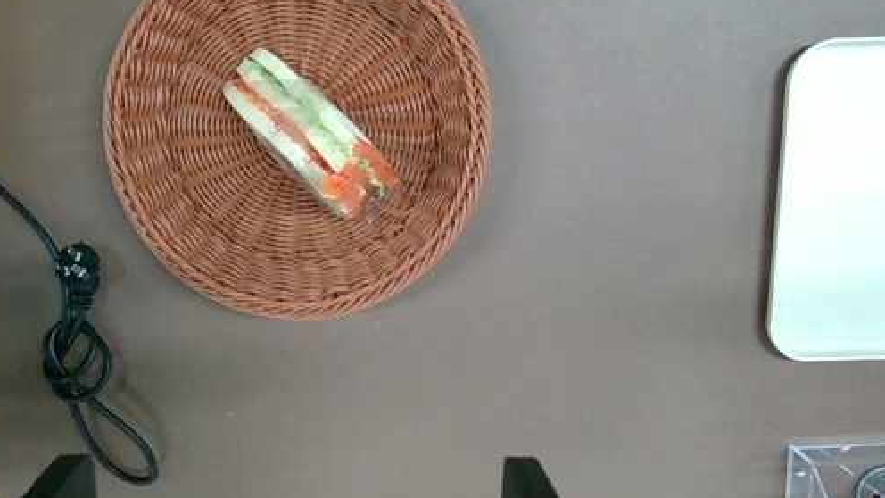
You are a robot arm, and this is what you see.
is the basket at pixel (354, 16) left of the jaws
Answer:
no
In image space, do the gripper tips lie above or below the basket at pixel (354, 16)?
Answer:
below
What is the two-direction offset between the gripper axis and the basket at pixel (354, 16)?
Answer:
right: 0.013 meters, then up: 0.165 meters
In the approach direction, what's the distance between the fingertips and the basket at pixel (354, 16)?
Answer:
about 0.409 meters
